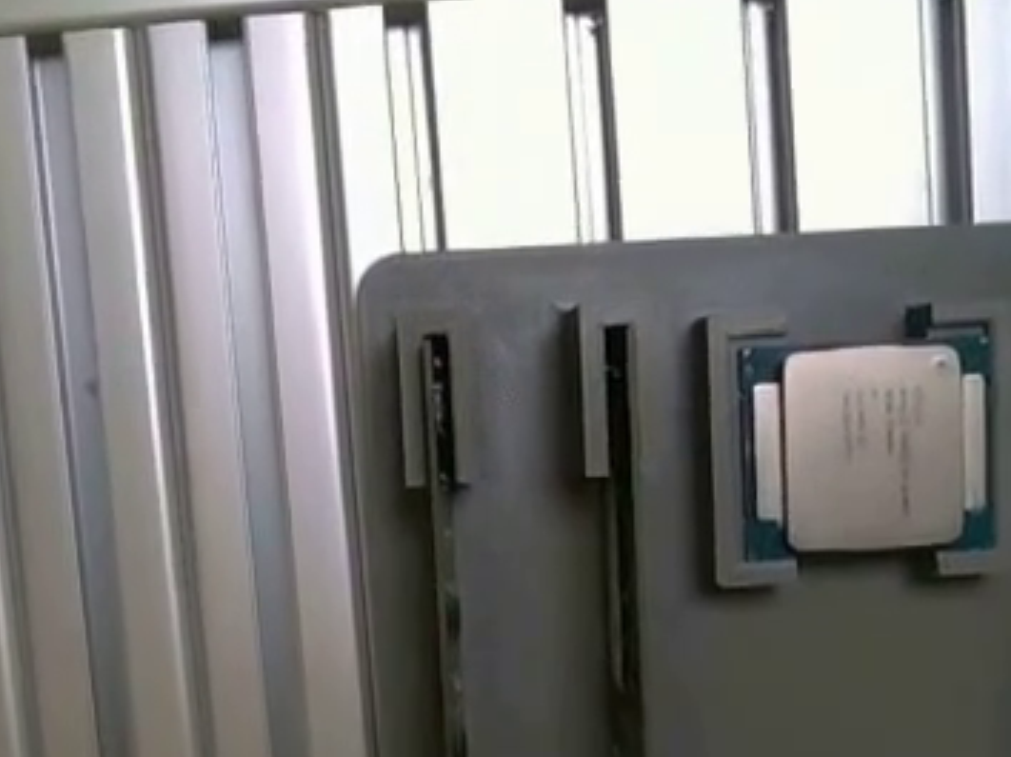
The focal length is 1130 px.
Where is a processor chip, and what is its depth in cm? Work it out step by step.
Position in the image: (875, 415)
Edges: (875, 346), (883, 546)
Size in pixels = √((883 − 875)² + (546 − 346)²) = 200 px
Actual size ≈ 4.2 cm
Distance from the camera = focal length × actual size / size in pixels = 1130 × 4.2 / 200 = 23.7 cm
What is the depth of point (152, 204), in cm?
25.5
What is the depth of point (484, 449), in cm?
24.8
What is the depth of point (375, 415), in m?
0.25
